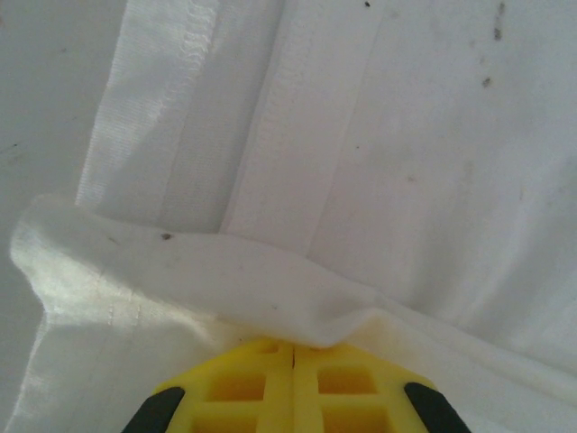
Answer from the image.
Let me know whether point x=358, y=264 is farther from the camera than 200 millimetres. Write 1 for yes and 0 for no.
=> 0
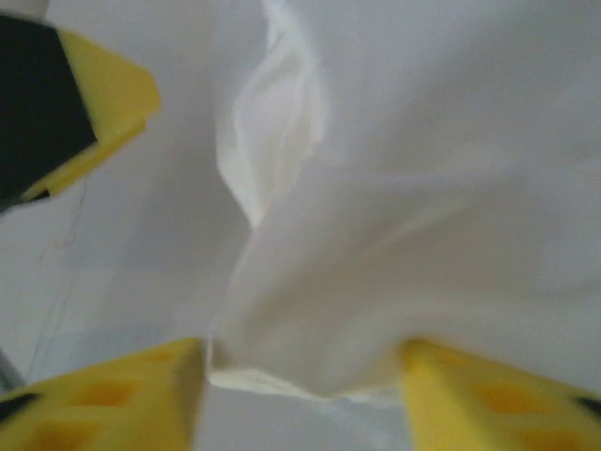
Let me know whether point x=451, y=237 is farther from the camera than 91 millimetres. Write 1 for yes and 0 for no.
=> 1
